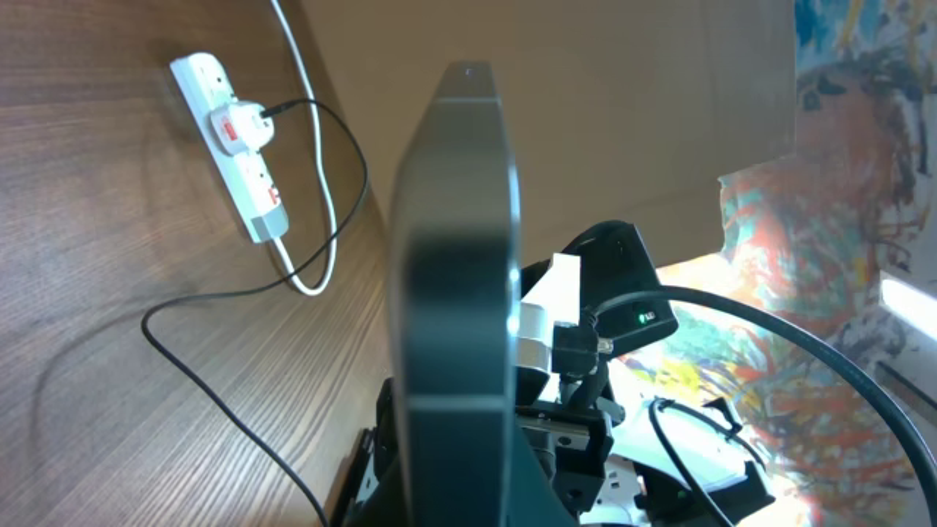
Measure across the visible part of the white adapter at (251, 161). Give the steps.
Actual size ≈ 20.2 cm
Edges: (200, 53), (284, 230)
Size in the image = √((284 - 200)² + (230 - 53)²) = 196 px
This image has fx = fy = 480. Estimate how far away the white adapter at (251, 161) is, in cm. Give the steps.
Depth = focal length · actual size / size in the image = 480 · 20.2 / 196 = 49.5 cm
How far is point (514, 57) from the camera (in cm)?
82.6
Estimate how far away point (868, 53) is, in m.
2.290
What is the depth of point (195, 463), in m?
0.394
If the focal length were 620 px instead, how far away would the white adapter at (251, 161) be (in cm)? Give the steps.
Depth = focal length · actual size / size in the image = 620 · 20.2 / 196 = 63.9 cm
